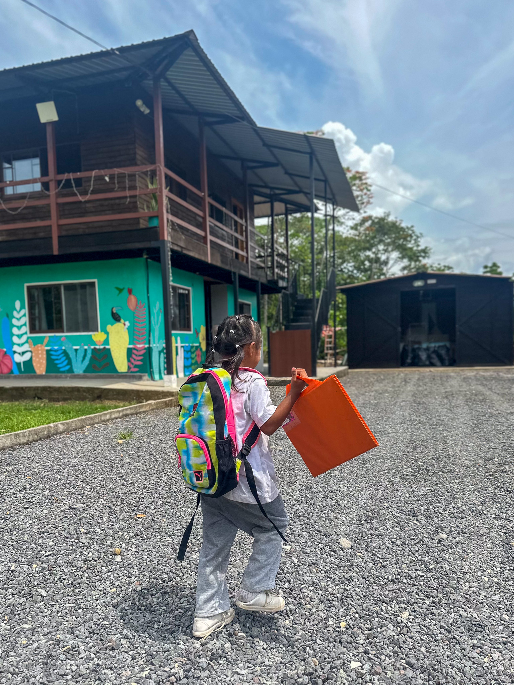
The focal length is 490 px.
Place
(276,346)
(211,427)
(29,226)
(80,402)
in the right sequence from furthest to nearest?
1. (276,346)
2. (29,226)
3. (80,402)
4. (211,427)

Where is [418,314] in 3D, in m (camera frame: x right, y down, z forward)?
(7.37, -1.28, 22.23)

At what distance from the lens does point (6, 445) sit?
5.26m

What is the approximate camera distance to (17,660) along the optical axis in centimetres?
198

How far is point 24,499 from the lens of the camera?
3842 mm

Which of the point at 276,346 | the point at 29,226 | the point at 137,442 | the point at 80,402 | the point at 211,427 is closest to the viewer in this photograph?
the point at 211,427

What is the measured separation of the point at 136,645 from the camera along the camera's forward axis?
2.07 metres

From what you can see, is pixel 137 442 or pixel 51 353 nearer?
pixel 137 442

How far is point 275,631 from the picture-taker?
2180 millimetres

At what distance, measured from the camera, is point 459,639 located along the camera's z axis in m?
2.09

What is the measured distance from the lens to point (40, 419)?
6.40 metres

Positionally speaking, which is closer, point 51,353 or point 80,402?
point 80,402

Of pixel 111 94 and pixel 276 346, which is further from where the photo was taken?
pixel 276 346

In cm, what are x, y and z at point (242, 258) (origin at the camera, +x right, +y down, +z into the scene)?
(-47, -278, 1608)

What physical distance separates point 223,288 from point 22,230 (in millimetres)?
6395

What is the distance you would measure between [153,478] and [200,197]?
10.8 meters

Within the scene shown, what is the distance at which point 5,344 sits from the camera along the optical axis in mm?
11289

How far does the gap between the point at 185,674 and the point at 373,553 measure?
4.63 feet

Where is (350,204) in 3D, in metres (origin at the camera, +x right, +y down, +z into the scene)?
(3.14, -4.63, 16.30)

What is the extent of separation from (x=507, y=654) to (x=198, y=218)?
1281 centimetres

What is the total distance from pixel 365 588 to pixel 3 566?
2.03 meters

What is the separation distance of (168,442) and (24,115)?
953 cm

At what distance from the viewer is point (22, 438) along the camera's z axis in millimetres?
5461
